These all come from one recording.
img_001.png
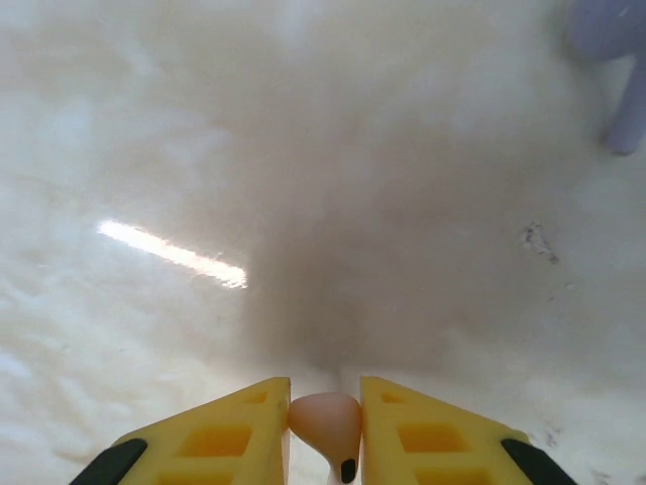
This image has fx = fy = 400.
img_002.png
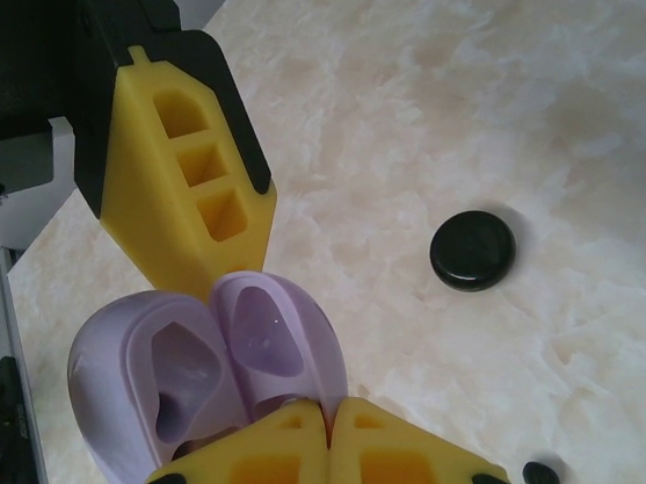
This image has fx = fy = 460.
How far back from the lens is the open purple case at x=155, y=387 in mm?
roughly 78 millimetres
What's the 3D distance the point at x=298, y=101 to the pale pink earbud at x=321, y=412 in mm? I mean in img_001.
roughly 68 millimetres
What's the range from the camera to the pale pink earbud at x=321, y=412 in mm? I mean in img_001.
roughly 89 millimetres
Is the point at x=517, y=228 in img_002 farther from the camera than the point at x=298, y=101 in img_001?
yes
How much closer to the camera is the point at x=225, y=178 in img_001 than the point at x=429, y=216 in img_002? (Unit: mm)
215 millimetres
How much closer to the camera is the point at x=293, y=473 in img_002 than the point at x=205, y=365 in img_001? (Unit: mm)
38 millimetres
